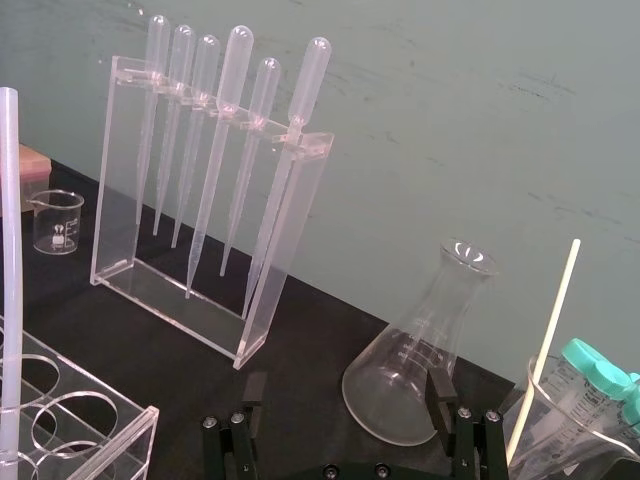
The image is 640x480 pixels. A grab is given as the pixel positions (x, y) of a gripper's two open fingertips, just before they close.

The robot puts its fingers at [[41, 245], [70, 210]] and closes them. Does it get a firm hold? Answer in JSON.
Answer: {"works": true}

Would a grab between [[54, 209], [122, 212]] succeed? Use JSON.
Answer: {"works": false, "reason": "slips"}

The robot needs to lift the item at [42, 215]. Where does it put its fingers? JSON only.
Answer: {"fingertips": [[16, 225], [94, 227]]}

